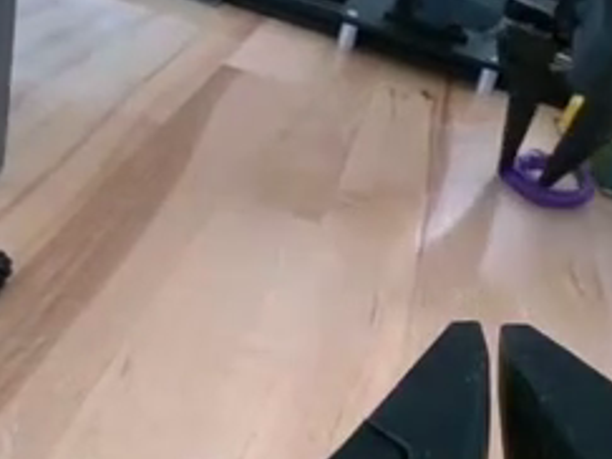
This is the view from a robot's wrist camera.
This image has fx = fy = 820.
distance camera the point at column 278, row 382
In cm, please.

28.1

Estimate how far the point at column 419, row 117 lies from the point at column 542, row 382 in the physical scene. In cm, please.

44.2

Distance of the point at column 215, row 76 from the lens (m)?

0.493

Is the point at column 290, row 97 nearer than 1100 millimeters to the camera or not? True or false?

True.

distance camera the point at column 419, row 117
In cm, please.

51.4

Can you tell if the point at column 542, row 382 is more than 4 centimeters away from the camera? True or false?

True.

